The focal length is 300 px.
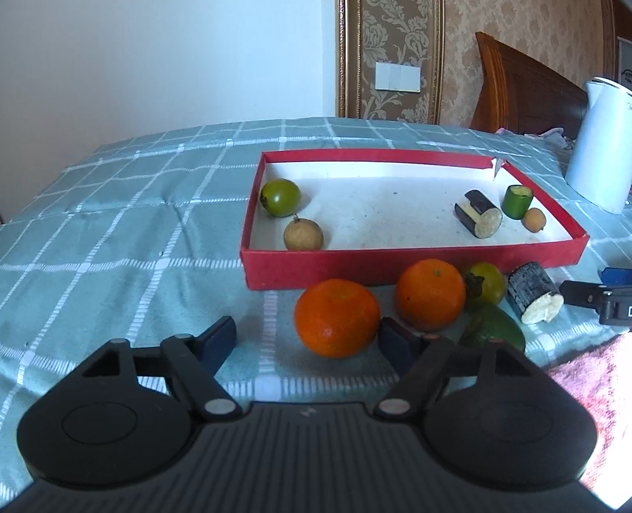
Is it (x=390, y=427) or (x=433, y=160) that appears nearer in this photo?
(x=390, y=427)

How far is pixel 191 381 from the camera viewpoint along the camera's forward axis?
0.070m

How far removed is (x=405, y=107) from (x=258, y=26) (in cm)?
52.9

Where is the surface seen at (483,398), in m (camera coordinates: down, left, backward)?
(0.034, -0.041, -0.058)

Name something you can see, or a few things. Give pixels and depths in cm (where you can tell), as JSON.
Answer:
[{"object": "small longan", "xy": [533, 220], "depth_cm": 24.5}, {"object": "yellow-green fruit", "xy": [487, 282], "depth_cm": 16.2}, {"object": "red box", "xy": [389, 264], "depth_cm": 18.2}, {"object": "pink towel", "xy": [595, 376]}, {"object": "green round fruit", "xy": [281, 197], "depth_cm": 24.7}, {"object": "brown longan", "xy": [304, 235], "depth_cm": 20.5}]

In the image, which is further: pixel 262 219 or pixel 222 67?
pixel 222 67

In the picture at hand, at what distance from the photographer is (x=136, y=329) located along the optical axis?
0.162 meters

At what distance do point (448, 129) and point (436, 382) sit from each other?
686 millimetres

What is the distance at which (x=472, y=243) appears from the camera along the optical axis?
238 millimetres

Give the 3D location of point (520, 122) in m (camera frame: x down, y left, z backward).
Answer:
(-0.569, -0.888, -0.959)

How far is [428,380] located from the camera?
0.236ft

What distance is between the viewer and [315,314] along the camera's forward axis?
0.470 feet

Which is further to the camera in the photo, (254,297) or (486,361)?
(254,297)

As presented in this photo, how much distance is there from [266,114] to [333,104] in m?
0.203

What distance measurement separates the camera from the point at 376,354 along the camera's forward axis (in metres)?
0.158

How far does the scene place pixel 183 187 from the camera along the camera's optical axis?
32.6 centimetres

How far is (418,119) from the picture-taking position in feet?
2.952

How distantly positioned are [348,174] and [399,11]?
75.6 centimetres
